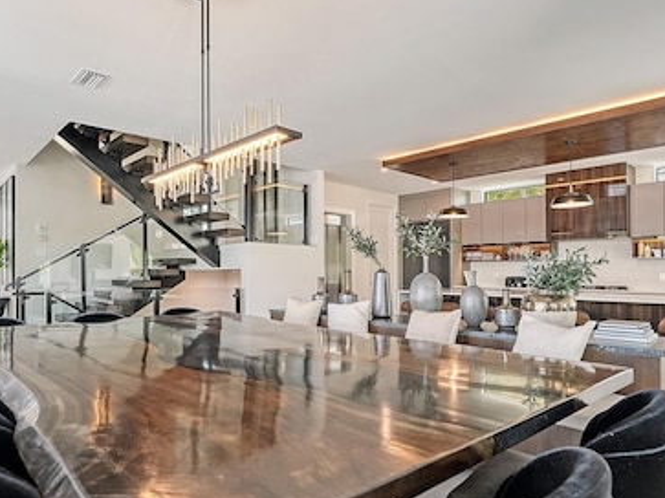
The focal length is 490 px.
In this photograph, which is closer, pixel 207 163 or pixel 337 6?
pixel 337 6

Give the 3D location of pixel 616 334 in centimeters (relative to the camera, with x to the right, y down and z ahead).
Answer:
(159, 49, 282)

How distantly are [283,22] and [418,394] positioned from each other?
8.08ft

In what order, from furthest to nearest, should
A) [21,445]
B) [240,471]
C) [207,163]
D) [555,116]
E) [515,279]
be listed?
[515,279] → [555,116] → [207,163] → [21,445] → [240,471]

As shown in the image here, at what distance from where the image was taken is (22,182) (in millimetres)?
6809

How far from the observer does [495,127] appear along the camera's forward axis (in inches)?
207

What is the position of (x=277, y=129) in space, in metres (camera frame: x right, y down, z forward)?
(-0.34, -0.70, 2.93)

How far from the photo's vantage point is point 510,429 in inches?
43.3

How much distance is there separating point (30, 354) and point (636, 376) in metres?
3.04

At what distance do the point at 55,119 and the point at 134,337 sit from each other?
317 centimetres

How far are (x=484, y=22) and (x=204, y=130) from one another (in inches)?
97.1

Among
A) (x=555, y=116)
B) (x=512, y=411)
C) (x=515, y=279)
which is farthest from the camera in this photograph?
(x=515, y=279)

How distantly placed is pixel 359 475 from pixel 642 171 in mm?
7818

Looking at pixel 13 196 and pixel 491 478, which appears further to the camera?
pixel 13 196

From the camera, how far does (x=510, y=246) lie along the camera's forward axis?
8.30 metres

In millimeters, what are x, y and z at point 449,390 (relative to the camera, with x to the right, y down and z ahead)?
(345, 427, 1448)

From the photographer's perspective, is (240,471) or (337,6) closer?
(240,471)

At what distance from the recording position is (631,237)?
6.91 metres

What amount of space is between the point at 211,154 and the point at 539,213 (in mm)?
5872

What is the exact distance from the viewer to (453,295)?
643cm

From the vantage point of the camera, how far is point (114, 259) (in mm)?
6334

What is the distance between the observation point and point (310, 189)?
713 cm

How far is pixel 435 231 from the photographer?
3800mm
